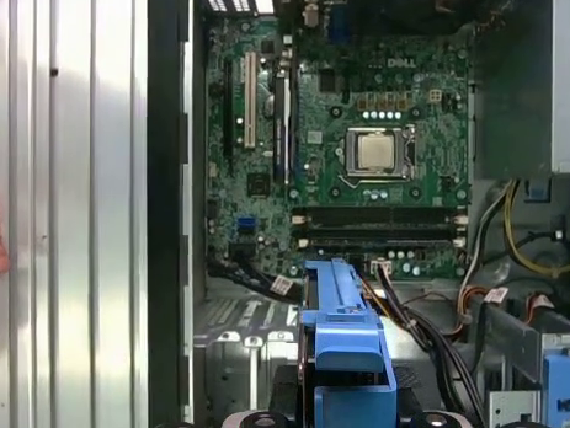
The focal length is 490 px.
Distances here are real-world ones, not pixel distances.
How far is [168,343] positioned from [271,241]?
17.2 centimetres

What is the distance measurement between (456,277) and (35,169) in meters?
0.42

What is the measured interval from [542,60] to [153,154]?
0.27 metres

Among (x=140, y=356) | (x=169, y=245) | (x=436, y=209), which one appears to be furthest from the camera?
(x=140, y=356)

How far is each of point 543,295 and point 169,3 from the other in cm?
36.8

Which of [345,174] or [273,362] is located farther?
[345,174]

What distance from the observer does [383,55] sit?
45.3 centimetres

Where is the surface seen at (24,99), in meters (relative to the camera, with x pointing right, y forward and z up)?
(-0.257, 0.488, 0.114)

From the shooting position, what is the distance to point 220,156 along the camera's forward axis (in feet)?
1.51

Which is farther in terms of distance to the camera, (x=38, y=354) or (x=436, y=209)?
(x=38, y=354)

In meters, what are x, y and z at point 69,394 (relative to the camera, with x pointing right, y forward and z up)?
(-0.212, 0.493, -0.178)

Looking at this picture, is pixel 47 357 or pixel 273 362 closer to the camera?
pixel 273 362

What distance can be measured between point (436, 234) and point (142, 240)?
0.925 feet

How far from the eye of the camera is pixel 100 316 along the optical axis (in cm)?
48.9

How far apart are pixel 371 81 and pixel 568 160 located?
0.20m

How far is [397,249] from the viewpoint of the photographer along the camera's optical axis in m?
0.45

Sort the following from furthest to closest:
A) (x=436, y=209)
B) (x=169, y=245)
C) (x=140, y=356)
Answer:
(x=140, y=356) → (x=436, y=209) → (x=169, y=245)

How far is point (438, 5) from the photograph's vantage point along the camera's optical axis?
348 millimetres

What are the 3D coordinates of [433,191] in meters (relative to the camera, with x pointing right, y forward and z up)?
(0.141, 0.454, 0.022)

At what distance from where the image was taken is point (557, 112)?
12.12 inches

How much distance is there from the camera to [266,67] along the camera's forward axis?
456 millimetres

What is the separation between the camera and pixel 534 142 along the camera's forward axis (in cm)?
33.3

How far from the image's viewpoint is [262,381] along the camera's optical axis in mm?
326
